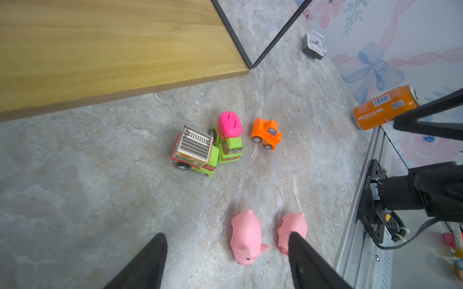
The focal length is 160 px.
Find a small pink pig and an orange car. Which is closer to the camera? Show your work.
Small pink pig: at (248, 247), depth ≈ 15.5 cm
Orange car: at (266, 134), depth ≈ 22.0 cm
Comparison: 15.5 < 22.0
Closer: small pink pig
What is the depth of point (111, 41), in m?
0.16
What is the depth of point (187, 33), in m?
0.22
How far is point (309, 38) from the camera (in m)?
0.41
